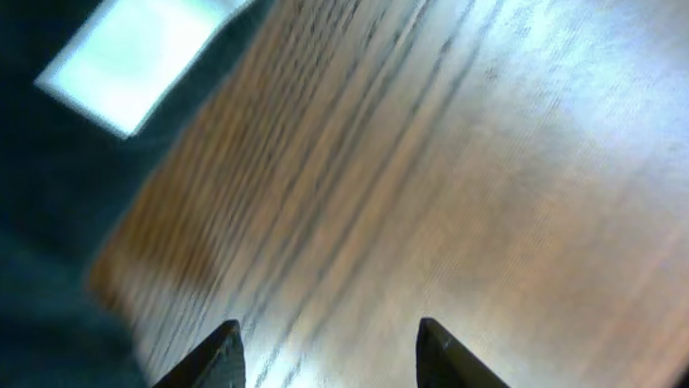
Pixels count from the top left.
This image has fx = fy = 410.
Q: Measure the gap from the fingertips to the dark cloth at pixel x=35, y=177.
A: 66 millimetres
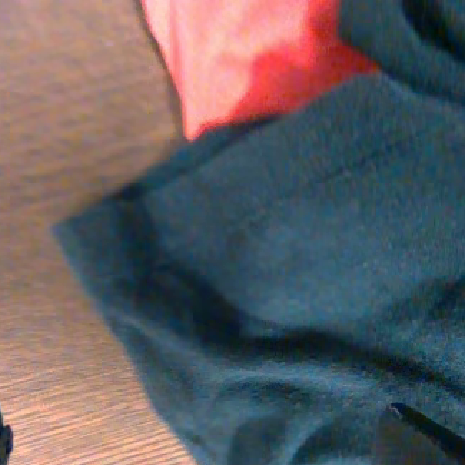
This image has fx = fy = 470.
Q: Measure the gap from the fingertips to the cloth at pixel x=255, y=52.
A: 114 millimetres
